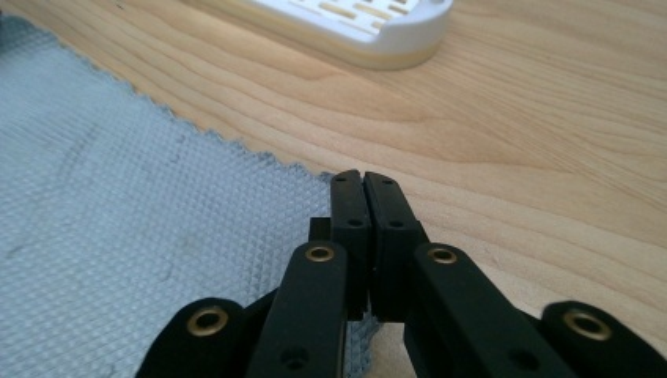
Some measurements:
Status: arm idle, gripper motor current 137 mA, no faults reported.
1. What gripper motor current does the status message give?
137 mA
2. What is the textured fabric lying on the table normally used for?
Wiping or cleaning surfaces
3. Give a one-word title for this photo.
Gripper
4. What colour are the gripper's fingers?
The gripper's fingers are black.
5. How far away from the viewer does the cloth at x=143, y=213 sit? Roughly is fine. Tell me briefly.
About 105mm from the camera.
